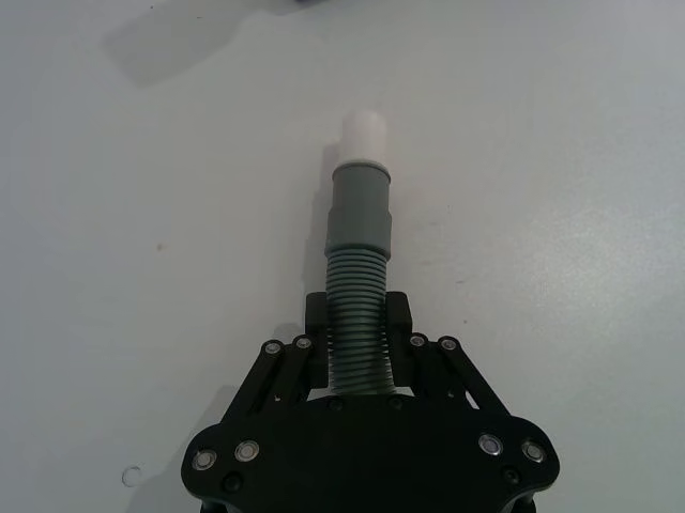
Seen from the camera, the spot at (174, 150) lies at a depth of 0.181 m.
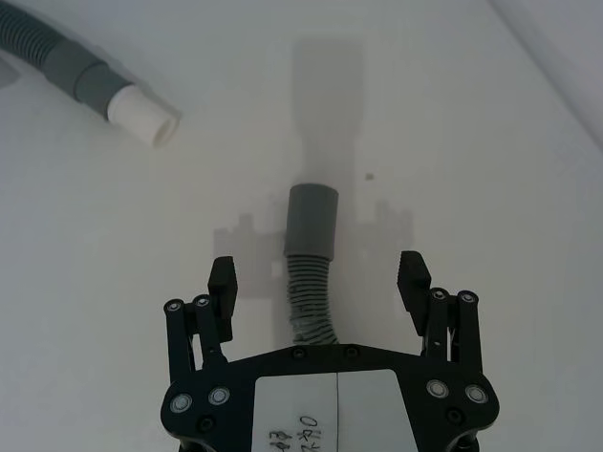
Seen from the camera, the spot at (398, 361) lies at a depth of 0.114 m.
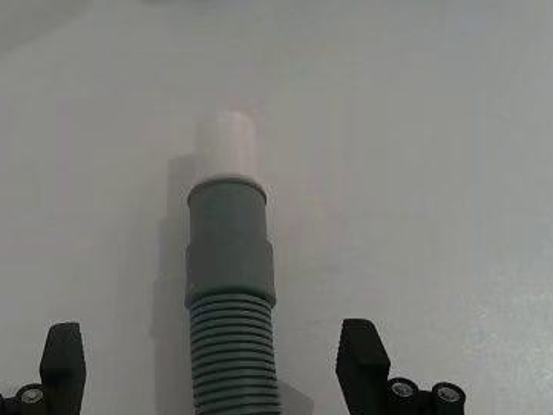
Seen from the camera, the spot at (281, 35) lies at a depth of 0.247 m.
